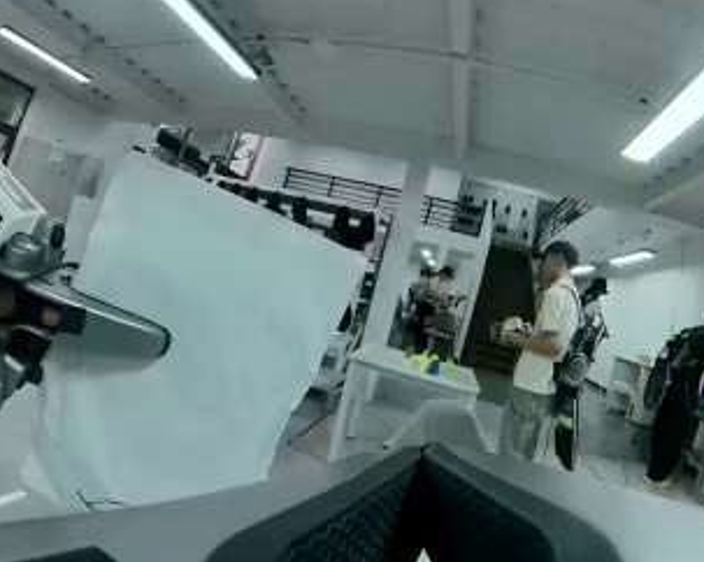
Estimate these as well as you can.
sensor-to-point 691,344 distance:
2.09 meters
d(point 331,454, point 691,344):
3.02 meters
point 393,298 distance from viewpoint:
3.58 meters
point 688,382 distance from lens:
2.06 meters
